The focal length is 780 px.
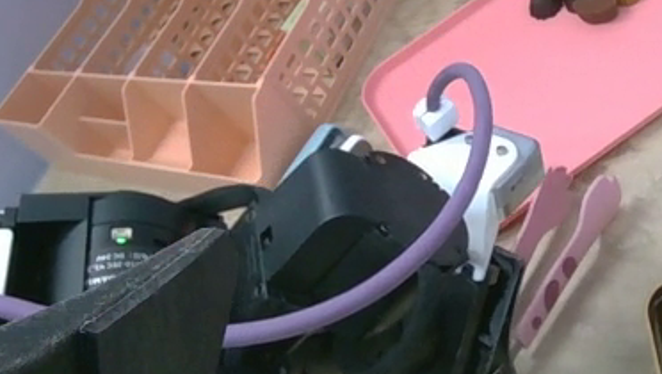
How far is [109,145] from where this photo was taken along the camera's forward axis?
2.595 ft

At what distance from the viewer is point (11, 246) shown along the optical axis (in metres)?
0.293

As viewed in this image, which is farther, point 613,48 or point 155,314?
point 613,48

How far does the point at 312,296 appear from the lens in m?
0.293

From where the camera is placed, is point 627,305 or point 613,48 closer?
point 627,305

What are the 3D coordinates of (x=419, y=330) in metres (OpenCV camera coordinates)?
(0.037, 0.059, 0.320)

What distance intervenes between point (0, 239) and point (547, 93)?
416mm

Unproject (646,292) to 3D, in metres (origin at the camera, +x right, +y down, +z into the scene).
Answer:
(0.198, 0.067, 0.461)

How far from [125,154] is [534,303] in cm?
46.9

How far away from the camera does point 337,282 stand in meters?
0.290

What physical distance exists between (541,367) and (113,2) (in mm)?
629

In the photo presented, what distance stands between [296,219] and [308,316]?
0.035 metres

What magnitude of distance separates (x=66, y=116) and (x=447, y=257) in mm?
559

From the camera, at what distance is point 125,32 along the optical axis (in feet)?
2.921

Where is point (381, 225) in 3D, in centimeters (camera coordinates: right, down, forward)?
(1.9, 1.4, 28.0)

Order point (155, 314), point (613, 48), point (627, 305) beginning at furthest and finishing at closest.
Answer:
point (613, 48)
point (627, 305)
point (155, 314)

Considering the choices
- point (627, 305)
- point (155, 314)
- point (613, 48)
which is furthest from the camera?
point (613, 48)

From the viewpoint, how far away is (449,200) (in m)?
0.283

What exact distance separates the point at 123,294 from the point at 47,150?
751mm

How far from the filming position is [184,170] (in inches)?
27.48

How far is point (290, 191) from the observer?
0.296 m

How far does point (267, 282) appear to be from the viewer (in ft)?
0.950
